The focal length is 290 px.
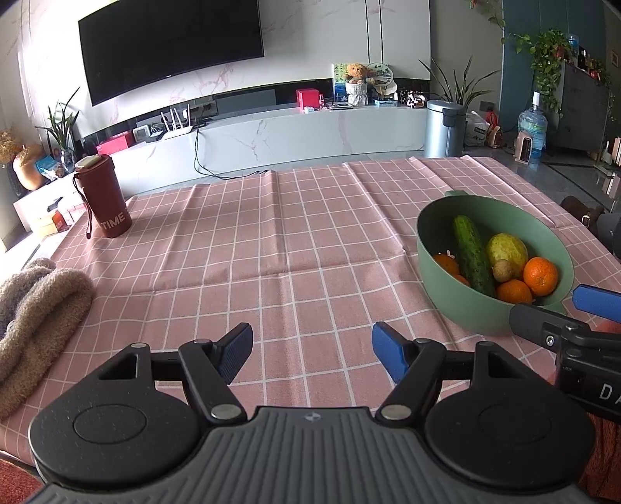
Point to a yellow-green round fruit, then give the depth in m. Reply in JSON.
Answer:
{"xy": [507, 248], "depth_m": 0.280}

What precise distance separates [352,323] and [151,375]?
0.244m

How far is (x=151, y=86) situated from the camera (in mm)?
1428

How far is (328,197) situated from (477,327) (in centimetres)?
34.7

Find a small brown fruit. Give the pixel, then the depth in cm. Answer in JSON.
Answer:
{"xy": [503, 270], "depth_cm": 26.1}

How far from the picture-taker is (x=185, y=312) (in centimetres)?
32.0

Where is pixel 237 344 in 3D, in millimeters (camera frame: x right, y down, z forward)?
(-32, 37, 117)

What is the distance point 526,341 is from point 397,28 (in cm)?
207.6

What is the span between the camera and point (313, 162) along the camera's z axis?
1698mm

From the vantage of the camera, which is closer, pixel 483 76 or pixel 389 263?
pixel 389 263

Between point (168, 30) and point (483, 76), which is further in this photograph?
point (483, 76)

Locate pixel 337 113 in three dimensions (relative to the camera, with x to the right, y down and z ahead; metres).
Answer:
(0.157, -0.876, 1.586)

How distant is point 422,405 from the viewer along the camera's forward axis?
0.062m

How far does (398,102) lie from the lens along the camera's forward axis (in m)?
1.684

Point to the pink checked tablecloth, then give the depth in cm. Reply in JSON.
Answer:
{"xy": [272, 252], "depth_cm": 39.5}

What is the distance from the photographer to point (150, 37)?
3.736ft

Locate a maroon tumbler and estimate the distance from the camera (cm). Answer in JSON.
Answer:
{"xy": [106, 196], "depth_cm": 42.9}

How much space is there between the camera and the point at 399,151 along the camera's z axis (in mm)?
1778

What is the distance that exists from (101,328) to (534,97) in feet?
9.264

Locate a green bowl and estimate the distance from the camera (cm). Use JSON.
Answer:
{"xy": [462, 314], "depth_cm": 24.0}

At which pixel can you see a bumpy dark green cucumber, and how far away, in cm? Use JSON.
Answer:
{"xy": [472, 254], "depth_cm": 28.7}

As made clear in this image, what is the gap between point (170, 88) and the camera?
58.21 inches

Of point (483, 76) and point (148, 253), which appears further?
point (483, 76)
